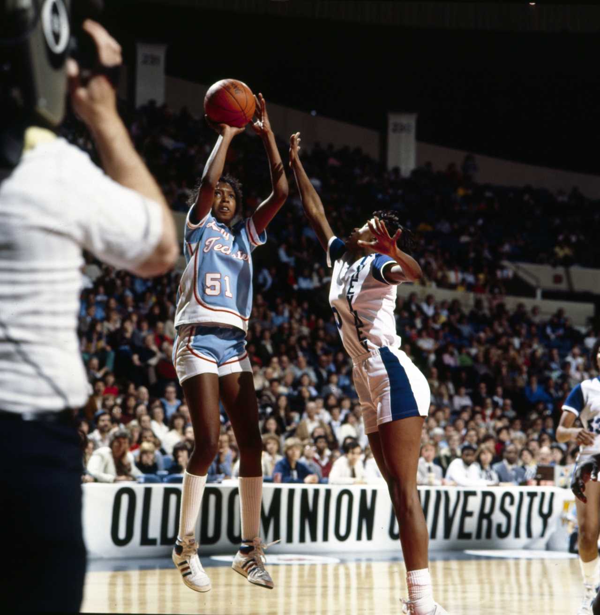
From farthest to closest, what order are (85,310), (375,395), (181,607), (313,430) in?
(313,430)
(85,310)
(181,607)
(375,395)

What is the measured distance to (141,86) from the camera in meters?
13.9

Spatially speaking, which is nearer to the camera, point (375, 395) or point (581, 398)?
point (375, 395)

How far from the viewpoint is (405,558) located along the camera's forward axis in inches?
165

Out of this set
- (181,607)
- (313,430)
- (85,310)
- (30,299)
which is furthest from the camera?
(313,430)

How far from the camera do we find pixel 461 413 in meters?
11.6

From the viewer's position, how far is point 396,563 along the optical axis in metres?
8.41

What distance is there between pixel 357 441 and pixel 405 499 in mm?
5458

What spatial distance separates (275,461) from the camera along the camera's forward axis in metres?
9.22

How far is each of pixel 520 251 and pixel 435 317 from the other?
5141 millimetres

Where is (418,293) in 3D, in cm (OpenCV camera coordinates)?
(190, -22, 1453)

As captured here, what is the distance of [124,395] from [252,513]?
4.63m

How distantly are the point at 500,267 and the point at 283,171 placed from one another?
12712 millimetres

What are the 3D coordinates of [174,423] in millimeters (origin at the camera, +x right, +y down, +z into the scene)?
(-1238, 1144, 8969)

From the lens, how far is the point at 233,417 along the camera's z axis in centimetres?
450

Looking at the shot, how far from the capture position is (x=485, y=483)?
33.2 feet

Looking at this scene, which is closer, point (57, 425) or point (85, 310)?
point (57, 425)

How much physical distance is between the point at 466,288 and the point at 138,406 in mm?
8151

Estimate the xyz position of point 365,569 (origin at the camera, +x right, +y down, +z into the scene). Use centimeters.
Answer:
(57, 227, 786)

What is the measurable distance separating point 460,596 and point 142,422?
359cm

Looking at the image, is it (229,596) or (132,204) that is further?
(229,596)

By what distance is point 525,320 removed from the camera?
15.6 meters

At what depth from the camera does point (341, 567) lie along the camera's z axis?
314 inches
